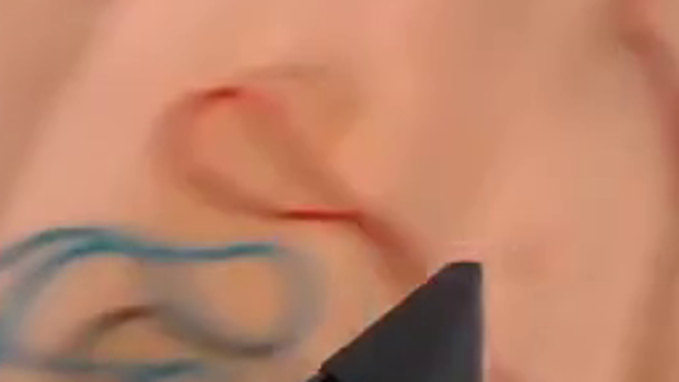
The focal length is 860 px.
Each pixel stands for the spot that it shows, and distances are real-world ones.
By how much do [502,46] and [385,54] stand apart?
3.4 cm

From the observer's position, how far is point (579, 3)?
0.240 m

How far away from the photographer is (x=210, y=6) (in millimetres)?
274

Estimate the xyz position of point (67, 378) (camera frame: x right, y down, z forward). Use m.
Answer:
(-0.066, 0.047, 0.239)

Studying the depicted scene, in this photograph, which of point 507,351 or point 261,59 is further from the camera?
point 261,59

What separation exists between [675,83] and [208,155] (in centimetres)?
13.1

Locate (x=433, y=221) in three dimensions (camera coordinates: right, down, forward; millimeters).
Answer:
(25, 8, 227)

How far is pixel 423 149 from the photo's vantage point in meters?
0.236

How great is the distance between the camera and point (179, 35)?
0.896 feet

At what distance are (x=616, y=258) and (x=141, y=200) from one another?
130mm

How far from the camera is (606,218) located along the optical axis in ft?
0.701

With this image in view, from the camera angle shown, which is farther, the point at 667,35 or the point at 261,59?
the point at 261,59

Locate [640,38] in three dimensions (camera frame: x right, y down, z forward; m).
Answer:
(0.084, -0.043, 0.230)

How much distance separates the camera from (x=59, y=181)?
0.264m

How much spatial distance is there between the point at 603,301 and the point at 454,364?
137 millimetres

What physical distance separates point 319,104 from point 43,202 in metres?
0.081

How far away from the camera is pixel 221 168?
0.824 ft

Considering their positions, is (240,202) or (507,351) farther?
(240,202)

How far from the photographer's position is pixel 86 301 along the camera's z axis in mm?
247

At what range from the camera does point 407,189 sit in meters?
0.233

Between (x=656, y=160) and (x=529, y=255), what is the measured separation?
4.2 centimetres
